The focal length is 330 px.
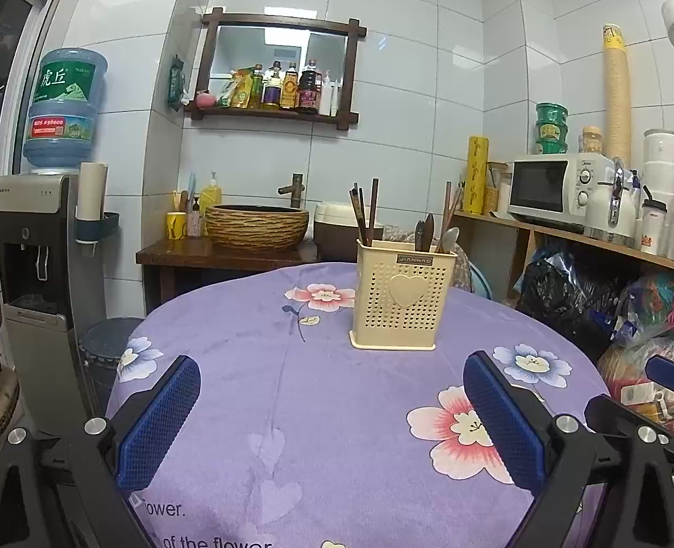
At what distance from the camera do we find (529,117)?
1.159m

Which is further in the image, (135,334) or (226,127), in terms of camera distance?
(226,127)

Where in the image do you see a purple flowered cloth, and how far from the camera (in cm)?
(331, 439), 28.9 cm

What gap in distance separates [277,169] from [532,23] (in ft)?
4.871

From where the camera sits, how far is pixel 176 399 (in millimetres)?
92

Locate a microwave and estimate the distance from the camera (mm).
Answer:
(557, 189), 941 mm

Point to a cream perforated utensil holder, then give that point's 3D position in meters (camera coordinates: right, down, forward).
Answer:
(404, 294), at (0.096, 0.030, 0.466)

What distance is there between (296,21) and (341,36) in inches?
9.17

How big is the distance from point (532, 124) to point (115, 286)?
1.823 metres

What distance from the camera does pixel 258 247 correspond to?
1059 mm

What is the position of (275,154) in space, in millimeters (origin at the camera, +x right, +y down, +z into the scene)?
(-271, -528, 1378)

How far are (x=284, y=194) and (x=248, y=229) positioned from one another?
1.513 ft

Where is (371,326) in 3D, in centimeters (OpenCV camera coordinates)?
(5.0, 7.7, 48.0)

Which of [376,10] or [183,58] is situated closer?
[183,58]

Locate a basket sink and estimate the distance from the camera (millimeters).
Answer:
(257, 226), 1021 millimeters

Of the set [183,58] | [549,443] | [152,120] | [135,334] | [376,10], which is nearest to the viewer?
[549,443]

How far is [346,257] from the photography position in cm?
105.4

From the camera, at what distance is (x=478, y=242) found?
1.576m

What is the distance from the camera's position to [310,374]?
40.2 centimetres

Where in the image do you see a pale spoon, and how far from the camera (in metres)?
(450, 239), 0.481 metres

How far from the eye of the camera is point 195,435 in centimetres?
26.4

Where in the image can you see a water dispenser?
[41, 246]

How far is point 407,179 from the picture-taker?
4.971 ft
